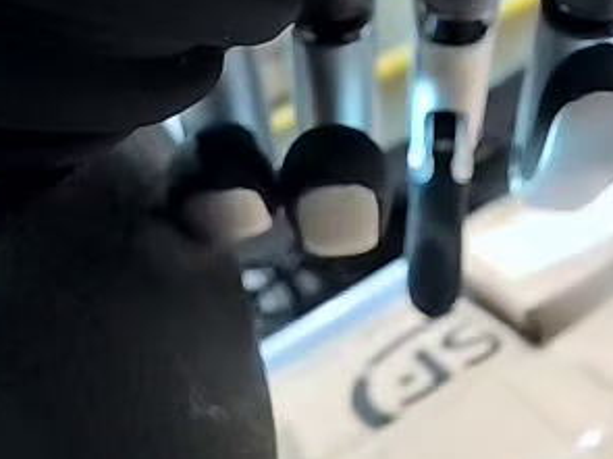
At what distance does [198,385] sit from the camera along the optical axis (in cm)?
7.6

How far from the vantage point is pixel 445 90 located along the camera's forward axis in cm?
11.6

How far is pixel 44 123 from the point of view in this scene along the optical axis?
0.213ft

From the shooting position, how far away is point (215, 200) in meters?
0.091

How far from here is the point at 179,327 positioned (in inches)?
3.06

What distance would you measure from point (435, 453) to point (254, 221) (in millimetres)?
153

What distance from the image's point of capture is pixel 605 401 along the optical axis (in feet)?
0.634

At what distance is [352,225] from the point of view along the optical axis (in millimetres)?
107

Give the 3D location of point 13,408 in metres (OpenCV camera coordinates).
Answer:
(-0.024, 0.015, 0.055)

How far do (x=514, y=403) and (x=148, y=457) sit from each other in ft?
0.598

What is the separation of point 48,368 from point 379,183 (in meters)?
0.063

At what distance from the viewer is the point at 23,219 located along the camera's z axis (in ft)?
0.213

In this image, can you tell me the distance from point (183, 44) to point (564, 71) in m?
0.063

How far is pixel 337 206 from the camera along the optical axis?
10.4cm

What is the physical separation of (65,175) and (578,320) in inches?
8.72

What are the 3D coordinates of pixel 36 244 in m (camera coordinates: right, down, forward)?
(-0.026, 0.001, 0.065)

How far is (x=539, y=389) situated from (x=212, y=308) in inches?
6.72

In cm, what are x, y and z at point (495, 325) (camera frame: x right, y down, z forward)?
(8.7, 4.3, 27.5)
